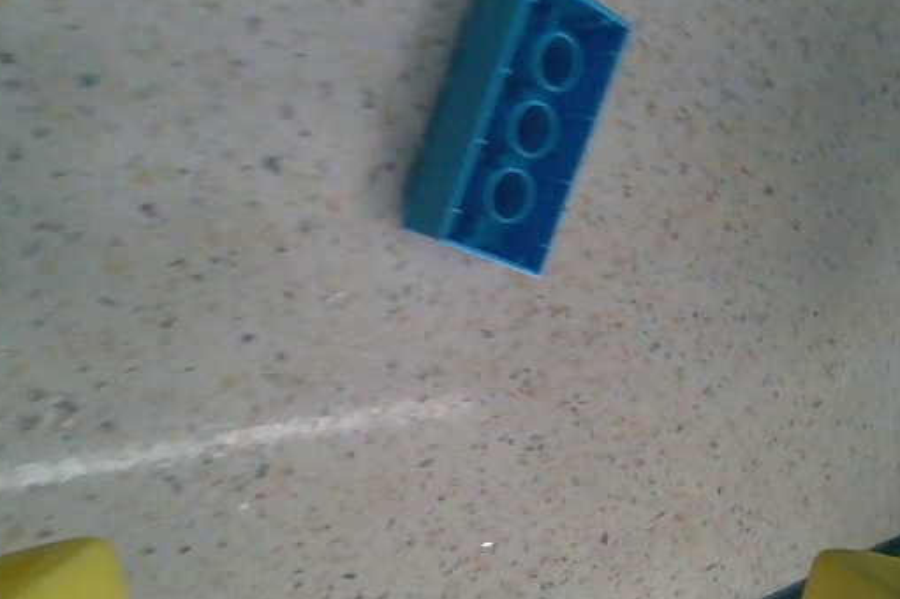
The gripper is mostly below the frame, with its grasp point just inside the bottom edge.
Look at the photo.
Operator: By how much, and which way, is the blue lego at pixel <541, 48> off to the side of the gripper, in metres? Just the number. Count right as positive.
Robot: 0.017
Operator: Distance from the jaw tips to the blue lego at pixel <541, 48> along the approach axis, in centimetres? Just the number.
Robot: 9.8
